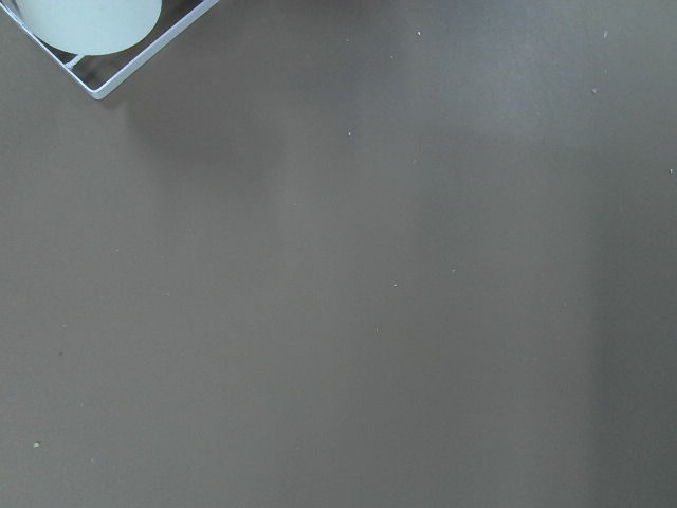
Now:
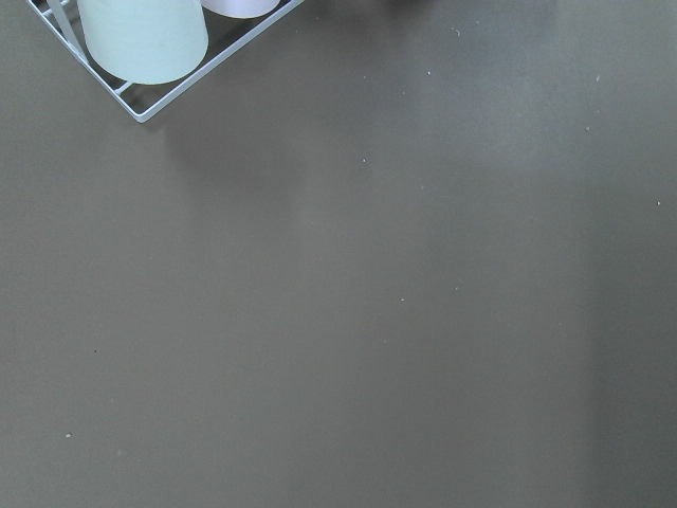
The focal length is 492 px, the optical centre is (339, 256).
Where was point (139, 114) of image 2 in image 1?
[94, 90]
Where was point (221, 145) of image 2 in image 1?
[189, 122]
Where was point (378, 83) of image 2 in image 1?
[362, 46]
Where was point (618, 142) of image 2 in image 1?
[627, 104]
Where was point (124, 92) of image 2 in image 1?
[76, 66]
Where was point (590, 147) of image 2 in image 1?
[598, 111]
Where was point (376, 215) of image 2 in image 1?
[363, 194]
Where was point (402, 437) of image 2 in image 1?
[397, 431]
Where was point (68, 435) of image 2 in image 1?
[36, 444]
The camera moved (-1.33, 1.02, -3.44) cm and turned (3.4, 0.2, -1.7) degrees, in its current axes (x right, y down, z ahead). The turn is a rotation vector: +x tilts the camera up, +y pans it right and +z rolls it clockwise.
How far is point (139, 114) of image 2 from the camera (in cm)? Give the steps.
In image 1: (94, 90)
Lens distortion: small
Corrected for the turn = (94, 90) rotated by (-3.4, -0.2, 1.7) degrees = (101, 115)
Disparity in x = 101 − 139 = -38 px
Pixels from centre = 101 − 339 = -238 px
Depth = (focal length × move right − pixels from centre × move ahead) / disparity = (492 × (-1.33) − (-238) × (-3.44)) / (-38) = (-654.36 − 818.72) / (-38) = -1473.08 / (-38) = 38.8 cm
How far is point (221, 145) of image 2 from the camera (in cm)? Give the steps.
In image 1: (189, 122)
Lens distortion: small
Corrected for the turn = (189, 122) rotated by (-3.4, -0.2, 1.7) degrees = (193, 148)
Disparity in x = 193 − 221 = -28 px
Pixels from centre = 193 − 339 = -146 px
Depth = (focal length × move right − pixels from centre × move ahead) / disparity = (492 × (-1.33) − (-146) × (-3.44)) / (-28) = (-654.36 − 502.24) / (-28) = -1156.6 / (-28) = 41.3 cm
